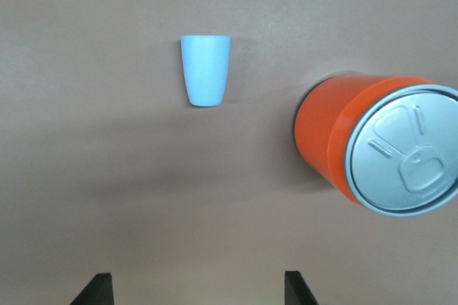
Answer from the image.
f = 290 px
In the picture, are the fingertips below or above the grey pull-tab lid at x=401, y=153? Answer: The fingertips appear below the grey pull-tab lid at x=401, y=153 in the picture.
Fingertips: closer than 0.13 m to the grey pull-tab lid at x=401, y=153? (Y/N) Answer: N
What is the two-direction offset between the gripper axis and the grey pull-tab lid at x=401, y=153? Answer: You'd move 0.231 m right and 0.057 m up.
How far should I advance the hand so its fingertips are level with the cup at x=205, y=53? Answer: 0.296 m from the fingertips.
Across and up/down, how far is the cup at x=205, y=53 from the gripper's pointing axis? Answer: Shift 0.006 m left and 0.200 m up.
